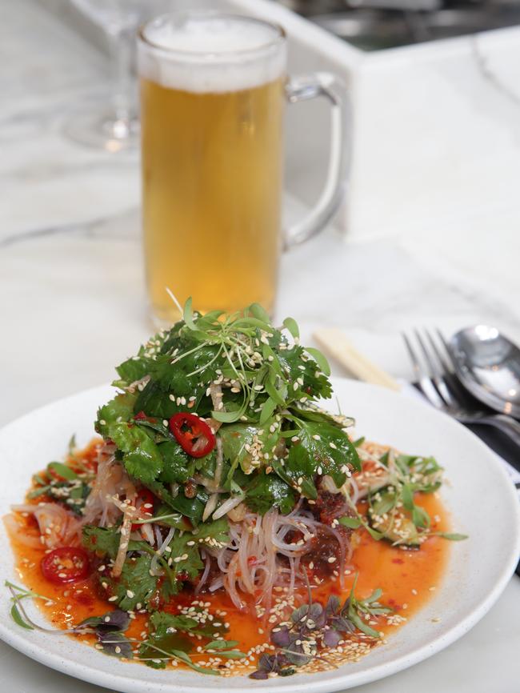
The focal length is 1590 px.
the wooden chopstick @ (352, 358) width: 11 mm.
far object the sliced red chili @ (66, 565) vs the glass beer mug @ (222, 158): The glass beer mug.
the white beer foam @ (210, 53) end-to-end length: 72 mm.
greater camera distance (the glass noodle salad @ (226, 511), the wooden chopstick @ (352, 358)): The wooden chopstick.
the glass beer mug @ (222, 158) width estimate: 101 mm.
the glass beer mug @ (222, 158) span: 146 mm.
